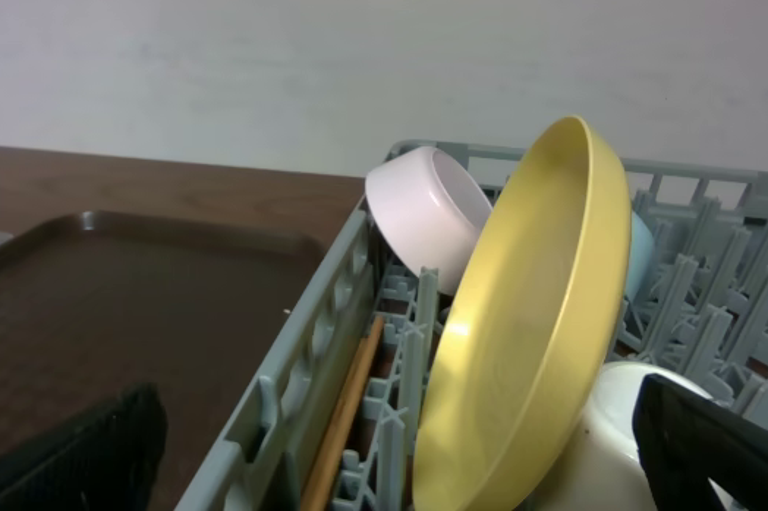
What's the depth of the plate at pixel column 522, row 349 in this frame? No need to be exact. 236 mm
Is the plate at pixel column 522, row 349 left or right of the robot hand? Right
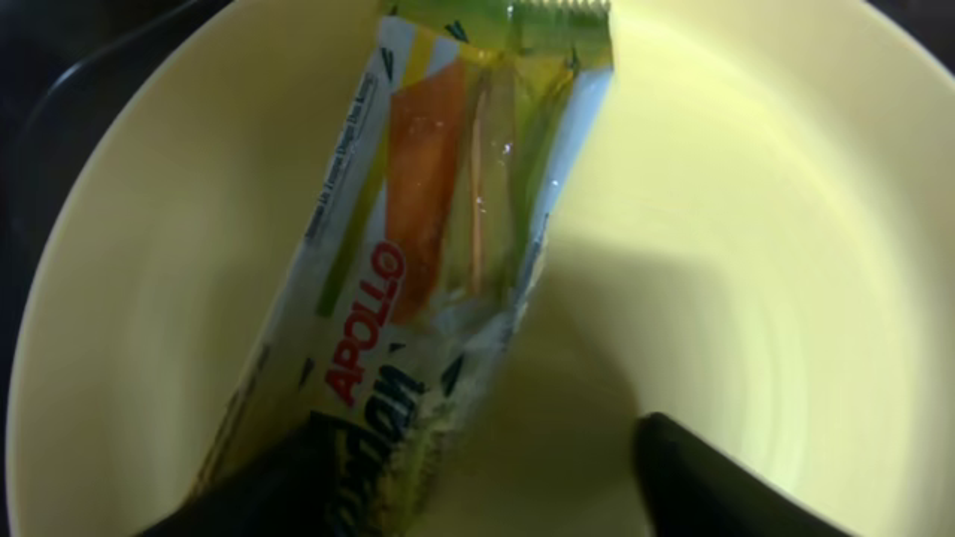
What's the depth of the plate at pixel column 740, row 311 in this frame? No need to be exact. 102 mm
Is the plate at pixel column 740, row 311 left or right of the robot hand? Right
